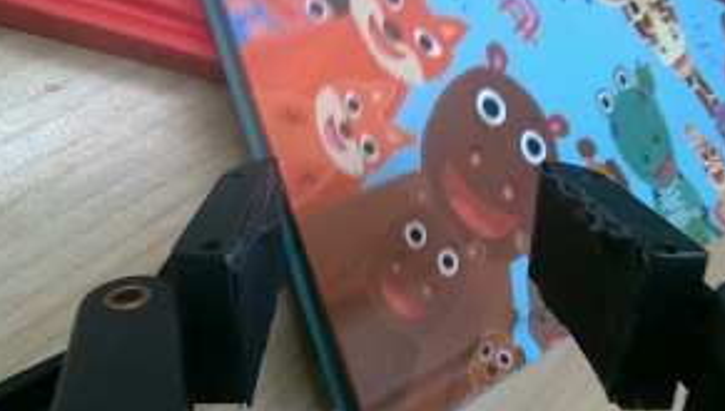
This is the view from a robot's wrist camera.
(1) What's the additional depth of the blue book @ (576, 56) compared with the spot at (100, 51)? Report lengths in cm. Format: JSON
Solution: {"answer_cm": 5.5}
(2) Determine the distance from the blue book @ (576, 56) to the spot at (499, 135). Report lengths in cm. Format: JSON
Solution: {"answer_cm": 5.0}
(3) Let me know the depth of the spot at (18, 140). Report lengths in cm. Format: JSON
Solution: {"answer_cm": 9.9}
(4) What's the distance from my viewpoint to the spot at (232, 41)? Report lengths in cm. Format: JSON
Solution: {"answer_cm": 10.9}
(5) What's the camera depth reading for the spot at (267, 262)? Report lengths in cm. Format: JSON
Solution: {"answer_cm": 8.2}
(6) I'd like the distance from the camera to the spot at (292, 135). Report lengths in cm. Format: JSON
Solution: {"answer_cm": 10.5}
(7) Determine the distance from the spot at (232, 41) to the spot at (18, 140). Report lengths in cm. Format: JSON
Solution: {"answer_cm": 4.5}
